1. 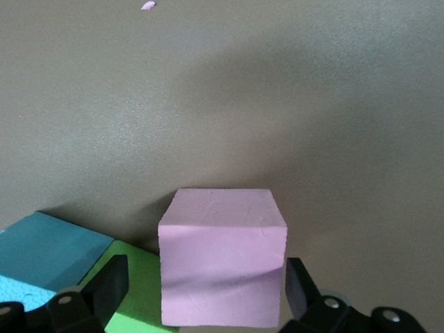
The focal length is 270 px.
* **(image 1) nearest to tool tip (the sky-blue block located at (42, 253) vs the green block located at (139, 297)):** The green block
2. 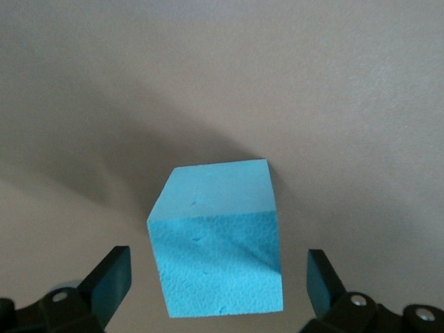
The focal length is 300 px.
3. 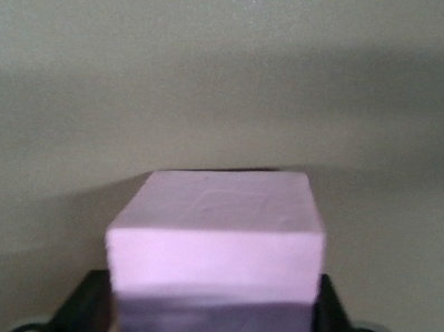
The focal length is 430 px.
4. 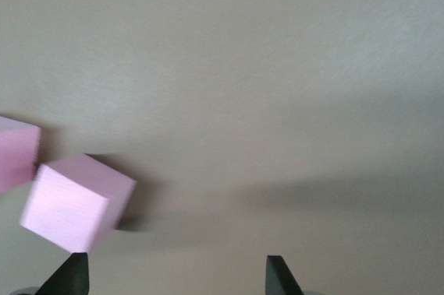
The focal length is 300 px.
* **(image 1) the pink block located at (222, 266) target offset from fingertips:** Right: 0.9 cm / up: 1.6 cm / back: 2.7 cm
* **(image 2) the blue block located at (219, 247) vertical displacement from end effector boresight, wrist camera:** Up: 2.0 cm
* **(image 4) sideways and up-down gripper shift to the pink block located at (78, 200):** Left: 8.5 cm / up: 1.9 cm
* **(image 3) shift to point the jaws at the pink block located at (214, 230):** Right: 0.4 cm / up: 3.8 cm
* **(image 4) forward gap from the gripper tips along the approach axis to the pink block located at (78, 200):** 8.1 cm
